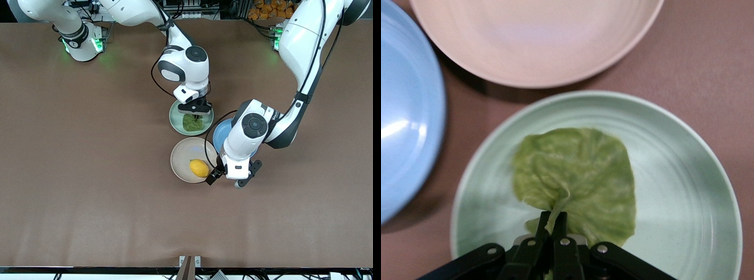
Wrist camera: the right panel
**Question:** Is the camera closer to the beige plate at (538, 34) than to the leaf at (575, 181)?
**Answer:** Nope

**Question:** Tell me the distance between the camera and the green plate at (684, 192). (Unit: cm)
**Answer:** The depth is 16.5 cm.

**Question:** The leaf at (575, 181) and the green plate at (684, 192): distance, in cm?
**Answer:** 8.1 cm or so.

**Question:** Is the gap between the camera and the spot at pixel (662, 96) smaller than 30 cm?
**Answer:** Yep

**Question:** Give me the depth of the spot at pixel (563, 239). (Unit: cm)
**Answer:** Approximately 11.8 cm.

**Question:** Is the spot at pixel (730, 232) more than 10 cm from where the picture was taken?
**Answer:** Yep

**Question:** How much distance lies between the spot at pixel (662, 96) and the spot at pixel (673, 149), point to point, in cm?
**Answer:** roughly 4.6 cm

